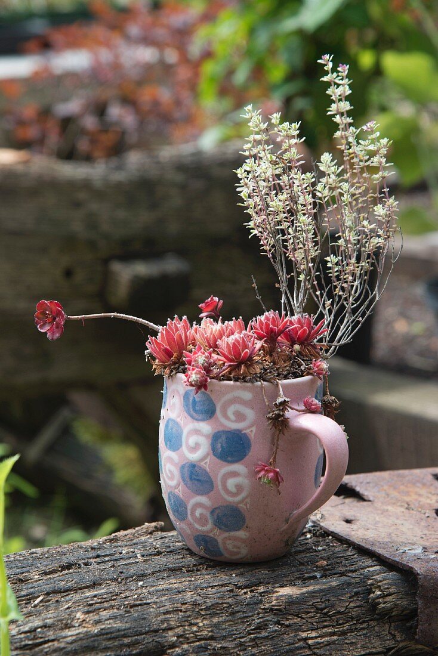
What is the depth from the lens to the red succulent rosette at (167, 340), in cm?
95.2
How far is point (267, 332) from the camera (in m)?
0.938
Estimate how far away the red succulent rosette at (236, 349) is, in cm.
92.8
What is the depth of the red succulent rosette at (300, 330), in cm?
94.3
